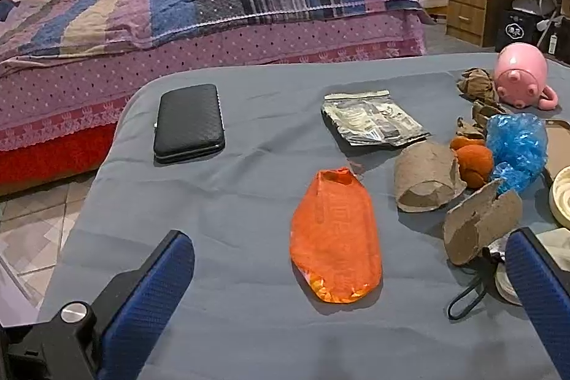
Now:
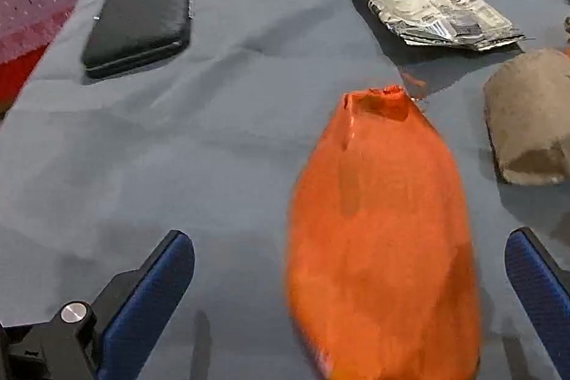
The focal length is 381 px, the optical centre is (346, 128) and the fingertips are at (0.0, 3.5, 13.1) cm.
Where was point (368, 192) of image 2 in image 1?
[328, 215]
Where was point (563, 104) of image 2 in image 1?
[429, 168]
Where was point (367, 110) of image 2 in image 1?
[328, 179]
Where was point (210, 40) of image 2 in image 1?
[238, 144]
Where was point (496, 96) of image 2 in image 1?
[397, 168]
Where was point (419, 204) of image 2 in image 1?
[353, 220]
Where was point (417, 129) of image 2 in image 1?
[355, 188]
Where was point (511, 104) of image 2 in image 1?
[402, 171]
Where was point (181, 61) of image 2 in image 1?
[222, 155]
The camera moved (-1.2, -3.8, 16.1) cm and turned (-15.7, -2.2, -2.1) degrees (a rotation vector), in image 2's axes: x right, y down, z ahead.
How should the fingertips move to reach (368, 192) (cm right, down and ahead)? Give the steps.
Match in image 1: (328, 215)
Lens distortion: small
With the camera's turn undone = (328, 215) rotated by (15.7, 2.2, 2.1) degrees = (342, 109)
Shift in y = 109 - 192 = -83 px
Pixels from centre = 109 - 128 = -19 px
Depth = (focal length * move down - pixels from centre * move ahead) / shift = (381 * (-3.8) - (-19) * 16.1) / (-83) = (-1447.8 - (-305.9)) / (-83) = -1141.9 / (-83) = 13.8 cm
Right of the camera = (x - centre x) * depth / focal length = (368 - 346) * 13.8 / 381 = 0.8 cm
Down from the camera = (y - centre y) * depth / focal length = (192 - 128) * 13.8 / 381 = 2.3 cm
From the fingertips = (right, down, depth) - fingertips = (0.8, 2.3, 13.8) - (0.0, 3.5, 13.1) = (0.8, -1.2, 0.7) cm
Would closing now pinch that exact spot? maybe
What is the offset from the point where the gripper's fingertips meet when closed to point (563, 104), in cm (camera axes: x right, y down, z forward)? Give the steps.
Match in image 1: (429, 168)
Lens distortion: too large to triangulate
Depth ~ 13.9 cm
Right of the camera ~ 9.0 cm
Down from the camera ~ -1.0 cm
From the fingertips = (right, down, depth) - fingertips = (9.0, -1.0, 13.9) - (0.0, 3.5, 13.1) = (9.0, -4.5, 0.8) cm
Would closing now pinch that exact spot? no
